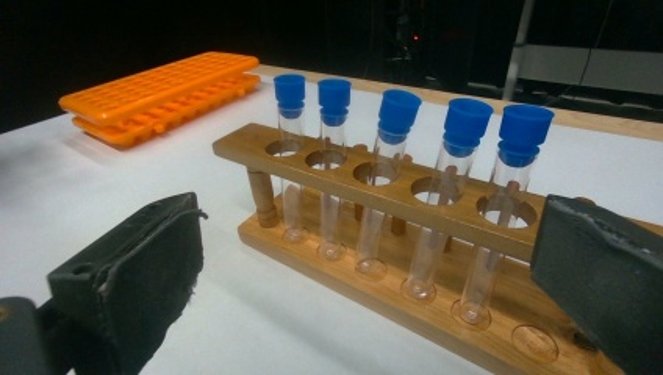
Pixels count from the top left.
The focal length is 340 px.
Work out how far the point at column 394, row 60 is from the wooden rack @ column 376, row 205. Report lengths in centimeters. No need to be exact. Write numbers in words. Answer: One hundred eighty-one centimetres
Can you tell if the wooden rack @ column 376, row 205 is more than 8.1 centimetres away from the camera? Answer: Yep
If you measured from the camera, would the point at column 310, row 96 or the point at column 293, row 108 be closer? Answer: The point at column 293, row 108
